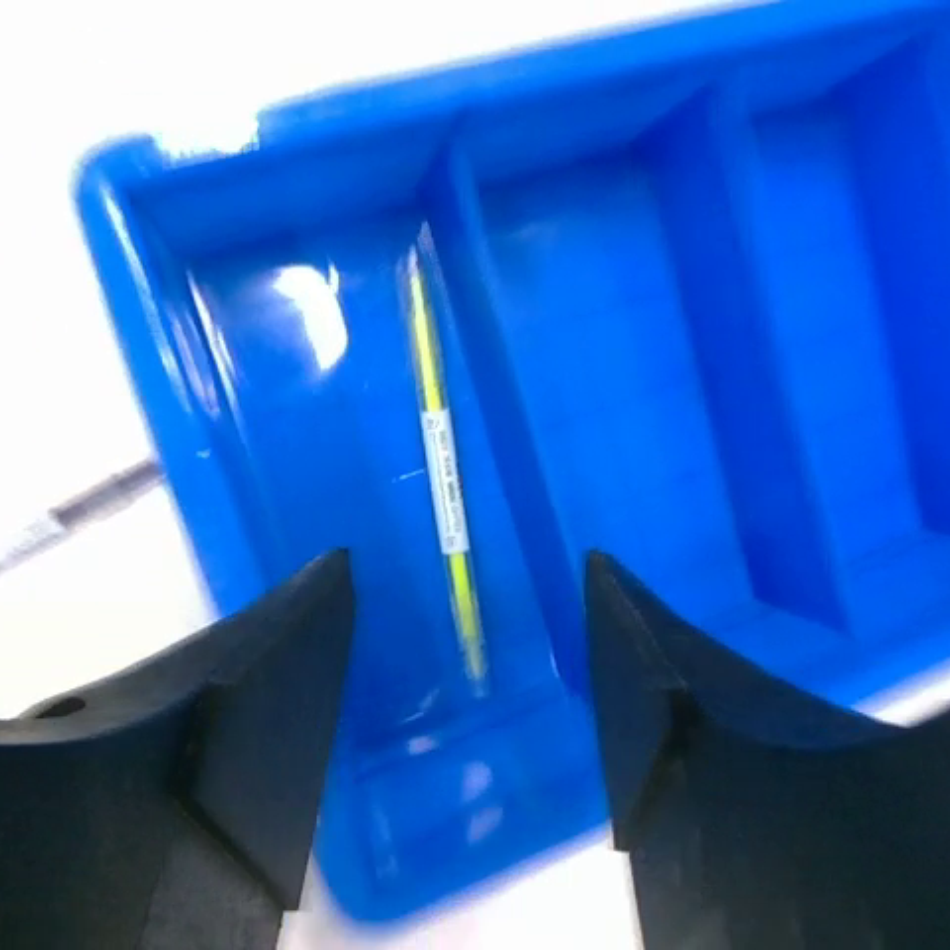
gripper to the yellow pen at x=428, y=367: go left or go right?
A. left
B. right
A. left
The blue tray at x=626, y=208 sideways from the fingers: how far?
A. 50 mm to the left
B. 50 mm to the right
B. 50 mm to the right
Compute the distance along the gripper's forward axis from the finger tips to the yellow pen.
A. 109 mm
B. 57 mm
C. 209 mm
A. 109 mm
